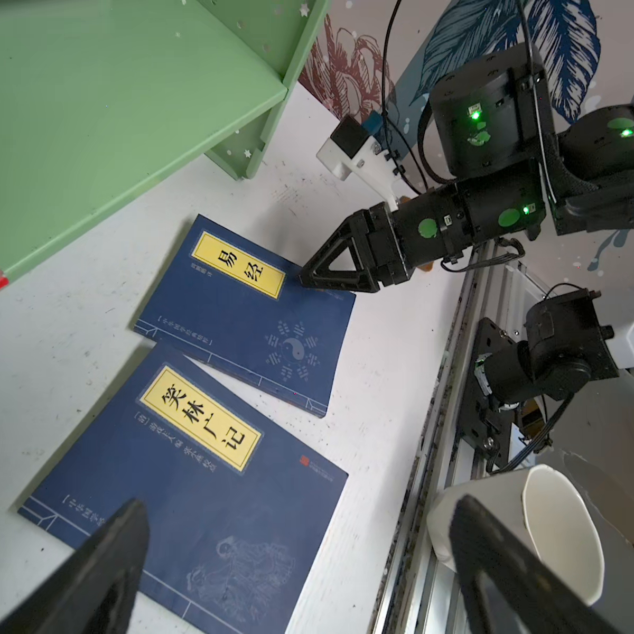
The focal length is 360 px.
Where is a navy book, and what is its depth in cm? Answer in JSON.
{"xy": [239, 492], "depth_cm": 26.6}
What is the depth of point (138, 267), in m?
0.33
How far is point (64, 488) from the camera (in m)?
0.23
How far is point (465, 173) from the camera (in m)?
0.27
